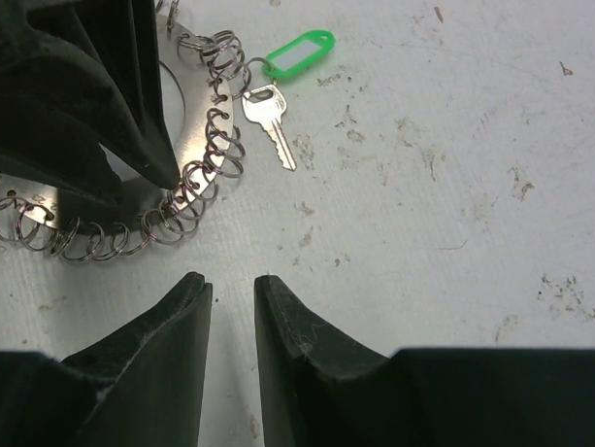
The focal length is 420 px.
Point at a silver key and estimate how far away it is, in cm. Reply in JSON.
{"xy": [264, 101], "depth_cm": 24.4}
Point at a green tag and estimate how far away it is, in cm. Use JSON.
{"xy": [307, 49], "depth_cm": 25.2}
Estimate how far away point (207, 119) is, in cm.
23.7
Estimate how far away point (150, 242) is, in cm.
21.6
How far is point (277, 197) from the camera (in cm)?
23.1
